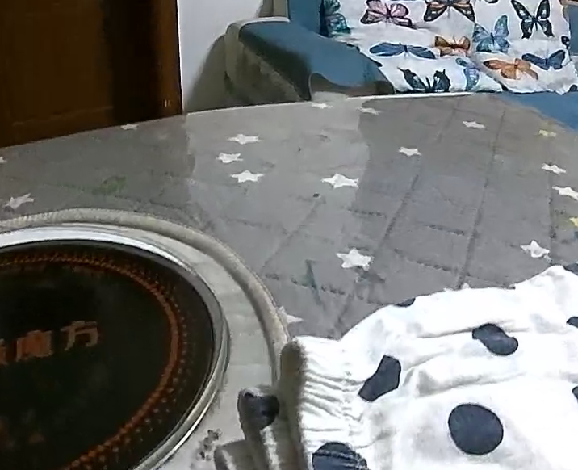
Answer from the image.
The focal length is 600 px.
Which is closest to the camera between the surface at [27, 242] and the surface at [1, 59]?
the surface at [27, 242]
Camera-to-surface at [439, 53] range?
2130 mm
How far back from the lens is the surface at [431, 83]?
2002 mm
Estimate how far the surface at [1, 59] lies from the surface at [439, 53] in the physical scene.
1667 mm
